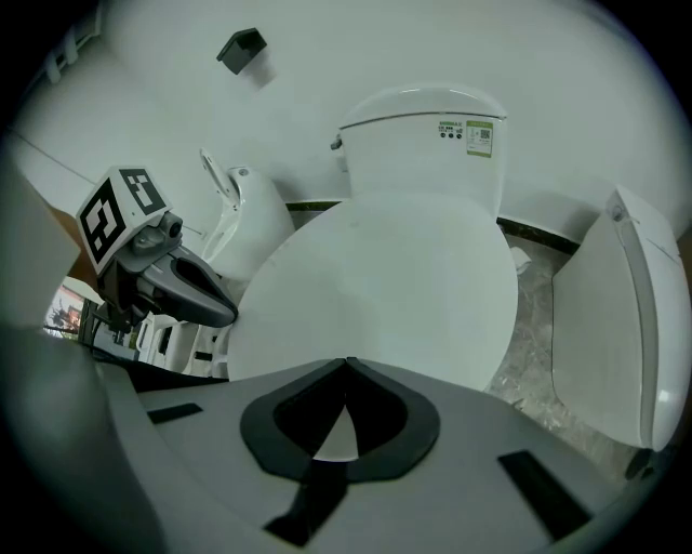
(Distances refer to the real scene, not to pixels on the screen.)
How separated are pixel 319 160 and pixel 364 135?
592 mm

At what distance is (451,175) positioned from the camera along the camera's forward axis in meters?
0.293

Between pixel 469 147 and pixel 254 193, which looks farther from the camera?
pixel 254 193

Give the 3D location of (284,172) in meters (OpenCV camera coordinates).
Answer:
(-0.418, -0.719, 0.941)

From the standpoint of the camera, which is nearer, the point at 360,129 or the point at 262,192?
the point at 360,129

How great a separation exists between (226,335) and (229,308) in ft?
3.563

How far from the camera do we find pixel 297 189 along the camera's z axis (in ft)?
3.504

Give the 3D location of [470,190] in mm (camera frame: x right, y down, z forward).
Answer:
(278, -201, 290)

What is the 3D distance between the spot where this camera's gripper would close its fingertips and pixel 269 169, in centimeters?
129.4

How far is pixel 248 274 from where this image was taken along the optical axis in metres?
0.941

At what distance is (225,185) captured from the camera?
650mm

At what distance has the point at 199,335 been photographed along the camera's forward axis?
114.6 cm

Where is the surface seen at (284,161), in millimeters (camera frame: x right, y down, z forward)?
(-388, -735, 851)

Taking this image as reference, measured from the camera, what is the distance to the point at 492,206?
10.94 inches

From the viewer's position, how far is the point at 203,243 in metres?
1.200

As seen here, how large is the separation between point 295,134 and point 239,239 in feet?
2.054

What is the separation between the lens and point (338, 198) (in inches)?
39.50

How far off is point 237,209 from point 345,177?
2.145 feet

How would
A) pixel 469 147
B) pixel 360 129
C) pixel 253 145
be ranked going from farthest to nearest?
pixel 253 145 > pixel 360 129 > pixel 469 147

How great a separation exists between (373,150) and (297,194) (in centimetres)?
95.7

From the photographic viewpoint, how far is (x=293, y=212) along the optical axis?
1327 millimetres

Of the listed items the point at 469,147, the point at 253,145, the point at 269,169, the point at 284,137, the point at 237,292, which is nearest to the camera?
the point at 469,147

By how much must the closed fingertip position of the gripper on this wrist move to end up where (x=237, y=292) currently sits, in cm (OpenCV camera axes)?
(-87.8, 4.9, 106.4)

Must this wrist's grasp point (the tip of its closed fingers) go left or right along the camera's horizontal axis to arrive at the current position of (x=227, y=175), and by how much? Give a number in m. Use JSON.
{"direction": "left", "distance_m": 0.646}

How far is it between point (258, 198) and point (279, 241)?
0.294 m

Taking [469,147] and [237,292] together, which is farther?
[237,292]
